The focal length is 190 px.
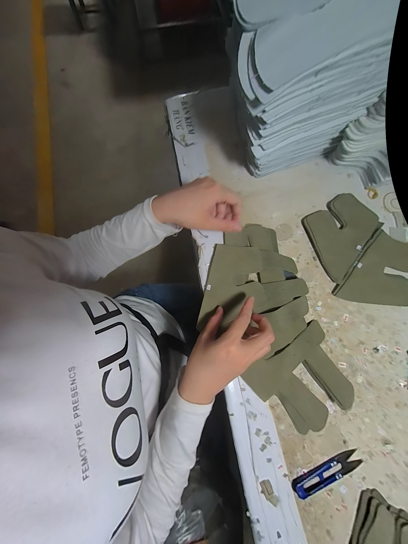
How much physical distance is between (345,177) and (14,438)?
21.08 inches

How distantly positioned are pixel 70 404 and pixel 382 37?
42.9 centimetres

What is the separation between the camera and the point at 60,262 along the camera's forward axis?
0.259 metres

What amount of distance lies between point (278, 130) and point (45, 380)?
14.09 inches

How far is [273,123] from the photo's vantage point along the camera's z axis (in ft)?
0.771

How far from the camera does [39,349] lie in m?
0.147

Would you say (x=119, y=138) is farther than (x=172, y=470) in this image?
Yes

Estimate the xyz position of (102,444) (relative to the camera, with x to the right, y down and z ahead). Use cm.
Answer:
(-8.6, 14.6, 16.0)

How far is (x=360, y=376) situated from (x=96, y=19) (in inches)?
119.15

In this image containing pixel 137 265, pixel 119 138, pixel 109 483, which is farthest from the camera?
pixel 119 138

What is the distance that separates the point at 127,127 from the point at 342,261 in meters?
1.859

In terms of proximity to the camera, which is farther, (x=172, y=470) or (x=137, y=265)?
(x=137, y=265)

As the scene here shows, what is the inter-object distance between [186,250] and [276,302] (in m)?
0.885

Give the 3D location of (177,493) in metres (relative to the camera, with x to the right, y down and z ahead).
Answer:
(-0.035, 0.294, 0.252)

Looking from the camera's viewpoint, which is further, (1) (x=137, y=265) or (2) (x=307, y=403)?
(1) (x=137, y=265)

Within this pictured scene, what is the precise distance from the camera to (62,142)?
1490 millimetres

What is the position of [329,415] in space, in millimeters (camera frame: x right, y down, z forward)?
(185, 213, 280)

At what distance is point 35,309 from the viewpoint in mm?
159

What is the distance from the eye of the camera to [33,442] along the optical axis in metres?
0.124

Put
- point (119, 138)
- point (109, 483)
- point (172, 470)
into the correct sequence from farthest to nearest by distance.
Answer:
point (119, 138) > point (172, 470) > point (109, 483)

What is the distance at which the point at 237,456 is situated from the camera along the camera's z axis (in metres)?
0.274

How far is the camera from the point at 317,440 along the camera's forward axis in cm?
27.5

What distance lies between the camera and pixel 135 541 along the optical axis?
0.693 feet
